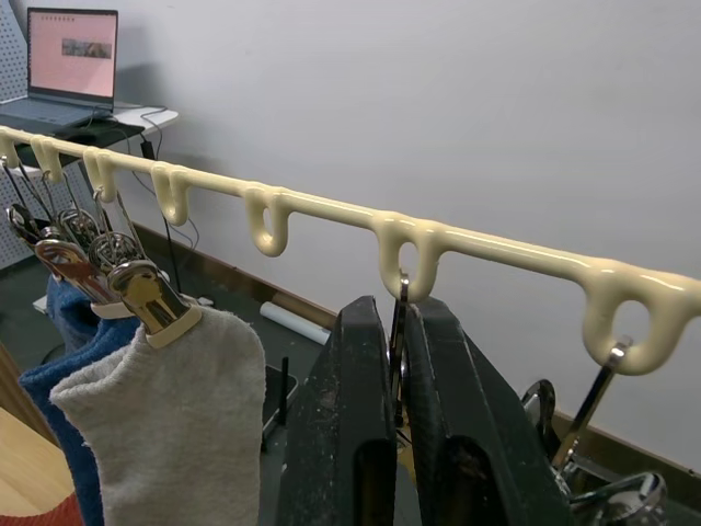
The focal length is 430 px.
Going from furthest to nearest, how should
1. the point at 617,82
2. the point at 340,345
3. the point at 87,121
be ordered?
the point at 87,121, the point at 617,82, the point at 340,345

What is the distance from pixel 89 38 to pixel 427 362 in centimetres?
120.0

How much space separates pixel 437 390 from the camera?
0.065 meters

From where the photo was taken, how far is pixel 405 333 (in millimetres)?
86

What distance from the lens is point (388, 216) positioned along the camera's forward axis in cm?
9.5

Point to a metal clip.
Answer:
(400, 330)

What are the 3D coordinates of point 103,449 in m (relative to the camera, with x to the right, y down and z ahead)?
(-0.095, 0.073, 0.161)

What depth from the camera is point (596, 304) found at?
78 millimetres

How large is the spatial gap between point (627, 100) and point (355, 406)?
2.411 ft

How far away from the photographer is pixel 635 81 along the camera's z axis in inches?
23.89

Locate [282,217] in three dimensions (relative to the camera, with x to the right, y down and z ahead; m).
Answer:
(-0.017, -0.010, 0.108)

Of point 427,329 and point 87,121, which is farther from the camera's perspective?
point 87,121

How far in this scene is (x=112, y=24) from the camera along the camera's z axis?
3.068 feet

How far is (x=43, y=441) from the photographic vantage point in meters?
0.348

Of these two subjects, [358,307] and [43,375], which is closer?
[358,307]

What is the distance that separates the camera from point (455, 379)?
6.8cm

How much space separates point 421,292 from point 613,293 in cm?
3.6
